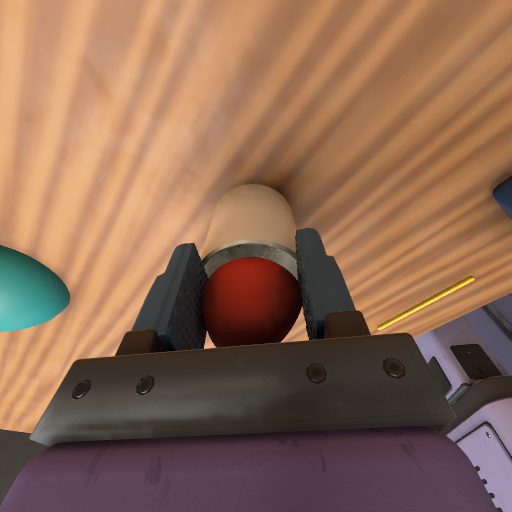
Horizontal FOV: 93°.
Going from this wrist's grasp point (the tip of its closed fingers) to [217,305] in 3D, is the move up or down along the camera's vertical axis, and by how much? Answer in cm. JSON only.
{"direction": "down", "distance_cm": 1.8}

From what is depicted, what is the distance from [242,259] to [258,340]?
39mm

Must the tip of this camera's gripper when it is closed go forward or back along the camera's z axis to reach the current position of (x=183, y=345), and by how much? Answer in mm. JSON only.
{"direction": "back", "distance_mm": 37}

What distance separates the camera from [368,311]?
287mm

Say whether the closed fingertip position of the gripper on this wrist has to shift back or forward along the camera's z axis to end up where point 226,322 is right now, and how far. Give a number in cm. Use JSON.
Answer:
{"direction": "back", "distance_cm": 2.8}

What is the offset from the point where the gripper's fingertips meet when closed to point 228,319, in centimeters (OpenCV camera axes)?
(-0.9, 2.3, -2.9)

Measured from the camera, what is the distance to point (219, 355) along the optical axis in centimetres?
6.5

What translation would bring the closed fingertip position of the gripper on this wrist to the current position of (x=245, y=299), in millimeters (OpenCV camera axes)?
(-1, 14, -28)

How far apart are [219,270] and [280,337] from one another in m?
0.042

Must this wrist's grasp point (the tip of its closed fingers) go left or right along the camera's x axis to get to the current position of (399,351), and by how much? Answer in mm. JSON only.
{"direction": "right", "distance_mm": 38}

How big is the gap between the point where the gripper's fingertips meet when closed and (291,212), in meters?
0.070

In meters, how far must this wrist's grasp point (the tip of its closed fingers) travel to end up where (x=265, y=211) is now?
0.037

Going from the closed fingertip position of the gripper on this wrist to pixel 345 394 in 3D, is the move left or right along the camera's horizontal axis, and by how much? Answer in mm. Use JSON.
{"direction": "right", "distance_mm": 23}

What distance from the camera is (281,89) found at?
0.474 ft

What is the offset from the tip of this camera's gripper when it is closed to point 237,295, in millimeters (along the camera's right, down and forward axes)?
(-5, 13, -27)

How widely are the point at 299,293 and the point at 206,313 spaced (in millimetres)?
45

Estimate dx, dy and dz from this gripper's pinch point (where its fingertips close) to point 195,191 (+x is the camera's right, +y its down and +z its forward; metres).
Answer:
(-0.044, -0.054, 0.055)

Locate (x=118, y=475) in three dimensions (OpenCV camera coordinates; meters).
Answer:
(-0.027, 0.044, 0.048)

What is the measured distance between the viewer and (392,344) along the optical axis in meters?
0.060

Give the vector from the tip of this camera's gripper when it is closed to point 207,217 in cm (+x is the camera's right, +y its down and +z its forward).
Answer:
(-3.7, -3.6, 7.0)
